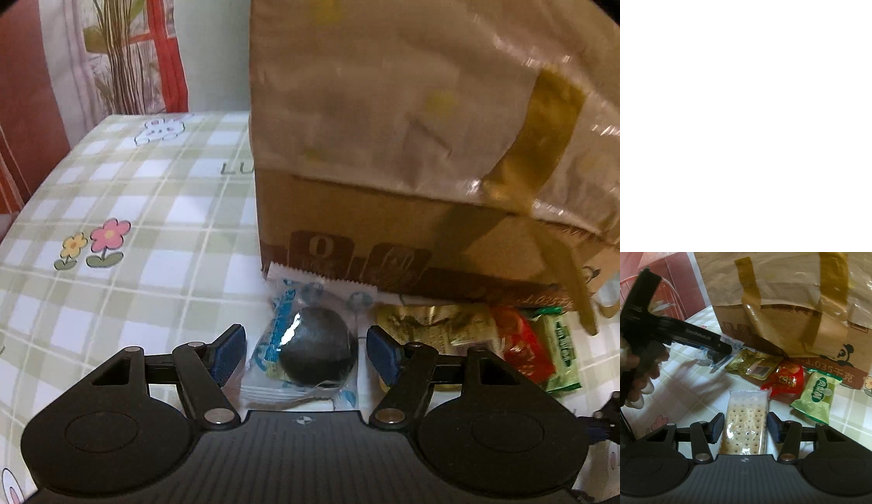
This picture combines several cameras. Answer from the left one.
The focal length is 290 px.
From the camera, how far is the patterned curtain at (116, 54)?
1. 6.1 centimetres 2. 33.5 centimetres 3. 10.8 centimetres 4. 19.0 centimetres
2
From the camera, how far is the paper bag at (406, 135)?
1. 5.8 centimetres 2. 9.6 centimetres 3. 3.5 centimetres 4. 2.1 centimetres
2
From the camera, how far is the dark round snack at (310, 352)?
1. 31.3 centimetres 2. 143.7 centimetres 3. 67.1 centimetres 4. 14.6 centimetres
4
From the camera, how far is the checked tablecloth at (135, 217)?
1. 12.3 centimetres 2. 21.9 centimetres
2
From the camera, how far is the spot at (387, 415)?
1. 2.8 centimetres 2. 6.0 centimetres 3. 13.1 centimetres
2
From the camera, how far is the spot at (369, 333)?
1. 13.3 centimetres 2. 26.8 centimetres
1
